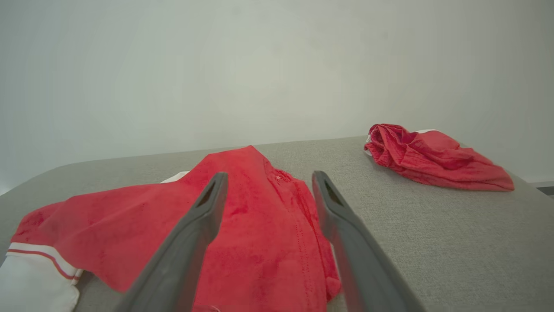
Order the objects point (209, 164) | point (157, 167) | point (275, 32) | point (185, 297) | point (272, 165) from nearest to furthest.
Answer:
point (185, 297), point (209, 164), point (272, 165), point (157, 167), point (275, 32)

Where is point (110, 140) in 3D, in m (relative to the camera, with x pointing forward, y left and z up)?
(0.709, 0.565, 0.109)

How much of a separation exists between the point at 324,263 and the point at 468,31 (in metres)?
0.687

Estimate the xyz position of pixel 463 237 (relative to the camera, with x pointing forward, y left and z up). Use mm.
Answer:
(218, -199, -69)

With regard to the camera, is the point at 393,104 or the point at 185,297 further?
the point at 393,104

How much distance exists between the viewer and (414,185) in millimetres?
297

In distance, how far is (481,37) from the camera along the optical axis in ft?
1.650

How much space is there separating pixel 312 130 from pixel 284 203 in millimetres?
431

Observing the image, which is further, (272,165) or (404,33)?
(404,33)

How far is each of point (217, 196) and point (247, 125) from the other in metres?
0.583

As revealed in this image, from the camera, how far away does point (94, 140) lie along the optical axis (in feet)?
2.339

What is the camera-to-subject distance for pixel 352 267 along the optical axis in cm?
6.4

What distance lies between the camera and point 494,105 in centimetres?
57.2

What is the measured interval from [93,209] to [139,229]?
0.210 feet

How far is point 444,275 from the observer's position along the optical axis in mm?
187

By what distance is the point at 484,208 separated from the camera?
0.821 feet

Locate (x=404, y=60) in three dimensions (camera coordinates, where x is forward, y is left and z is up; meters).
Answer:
(0.542, -0.333, 0.292)

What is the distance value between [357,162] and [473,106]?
50.0cm

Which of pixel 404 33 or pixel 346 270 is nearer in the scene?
pixel 346 270

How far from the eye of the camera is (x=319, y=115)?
2.045ft

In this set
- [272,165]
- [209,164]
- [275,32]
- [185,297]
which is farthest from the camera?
[275,32]

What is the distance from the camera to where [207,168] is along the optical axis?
29.4 cm

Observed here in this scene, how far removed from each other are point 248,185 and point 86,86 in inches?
27.87
